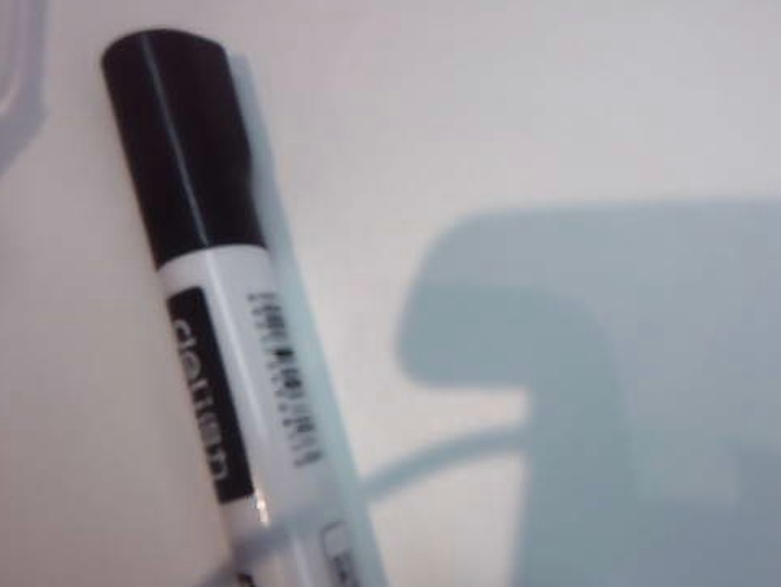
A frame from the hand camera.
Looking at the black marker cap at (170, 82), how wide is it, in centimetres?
1.6 cm
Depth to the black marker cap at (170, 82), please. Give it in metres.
0.098 m
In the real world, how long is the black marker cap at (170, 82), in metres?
0.030 m
